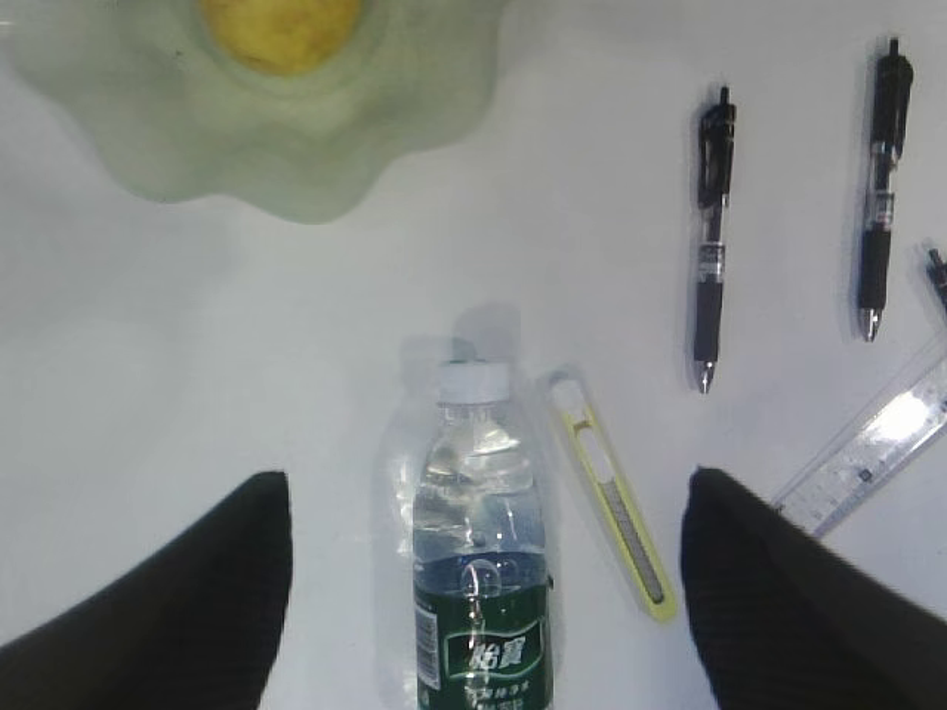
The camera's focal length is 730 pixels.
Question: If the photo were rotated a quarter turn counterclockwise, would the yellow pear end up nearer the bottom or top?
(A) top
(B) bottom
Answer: (B)

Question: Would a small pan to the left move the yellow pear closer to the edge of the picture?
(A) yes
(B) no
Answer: (B)

